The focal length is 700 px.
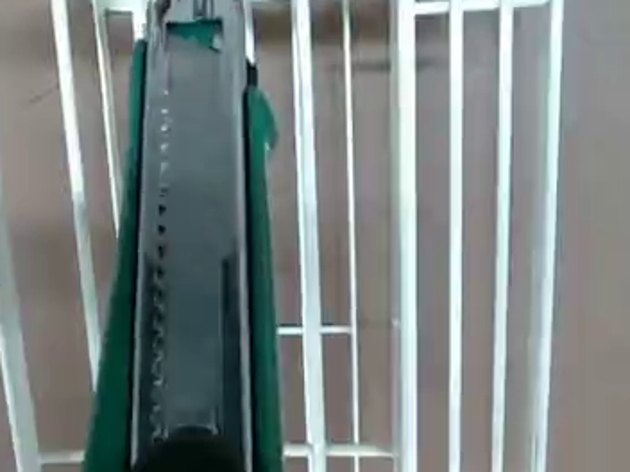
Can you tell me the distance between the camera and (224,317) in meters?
0.12

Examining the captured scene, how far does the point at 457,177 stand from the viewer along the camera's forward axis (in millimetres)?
320

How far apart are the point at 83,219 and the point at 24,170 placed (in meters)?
0.04

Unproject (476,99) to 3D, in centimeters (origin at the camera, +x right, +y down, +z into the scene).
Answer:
(6.9, -5.8, 31.6)

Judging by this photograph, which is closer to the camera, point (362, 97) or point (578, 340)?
point (362, 97)

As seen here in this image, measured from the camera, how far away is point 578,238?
32.8 centimetres

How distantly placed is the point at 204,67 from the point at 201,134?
21 mm

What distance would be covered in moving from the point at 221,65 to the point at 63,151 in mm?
178

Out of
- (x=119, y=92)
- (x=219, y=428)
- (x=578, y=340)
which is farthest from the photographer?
(x=578, y=340)

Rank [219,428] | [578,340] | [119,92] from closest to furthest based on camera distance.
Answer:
[219,428] → [119,92] → [578,340]

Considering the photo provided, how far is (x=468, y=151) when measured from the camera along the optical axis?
0.32 metres

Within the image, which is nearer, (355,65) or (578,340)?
(355,65)

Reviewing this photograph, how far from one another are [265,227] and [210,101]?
1.25 inches

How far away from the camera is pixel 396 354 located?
32.8cm

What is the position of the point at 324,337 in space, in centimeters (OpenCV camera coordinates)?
(0.4, 4.8, 32.7)

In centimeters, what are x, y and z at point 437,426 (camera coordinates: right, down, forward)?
(5.9, 9.3, 33.7)

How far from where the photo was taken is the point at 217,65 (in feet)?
0.52

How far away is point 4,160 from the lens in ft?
1.02

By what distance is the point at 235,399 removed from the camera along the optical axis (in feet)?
0.36

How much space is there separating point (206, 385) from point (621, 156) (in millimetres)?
266

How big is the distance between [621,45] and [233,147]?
233 mm

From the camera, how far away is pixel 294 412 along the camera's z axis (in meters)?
0.33

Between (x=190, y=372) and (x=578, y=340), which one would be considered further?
(x=578, y=340)
